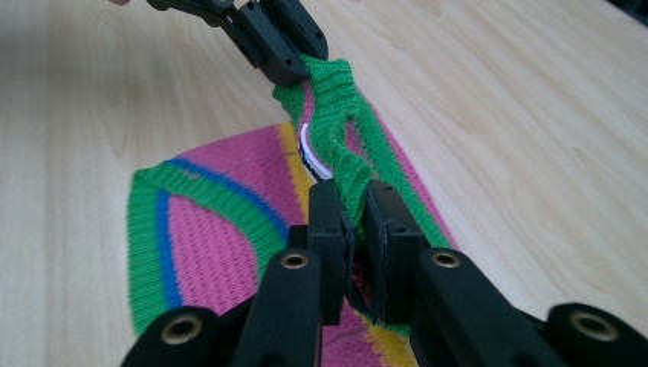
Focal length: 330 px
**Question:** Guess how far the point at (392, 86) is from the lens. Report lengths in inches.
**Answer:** About 10.3 in.

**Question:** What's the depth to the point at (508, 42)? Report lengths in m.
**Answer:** About 0.297 m.

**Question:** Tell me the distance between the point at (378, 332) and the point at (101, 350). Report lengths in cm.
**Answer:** About 13.1 cm.

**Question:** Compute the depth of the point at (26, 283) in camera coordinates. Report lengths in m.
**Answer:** About 0.170 m.

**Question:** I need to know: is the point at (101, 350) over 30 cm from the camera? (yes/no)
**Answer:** No.

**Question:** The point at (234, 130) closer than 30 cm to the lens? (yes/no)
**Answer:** Yes.

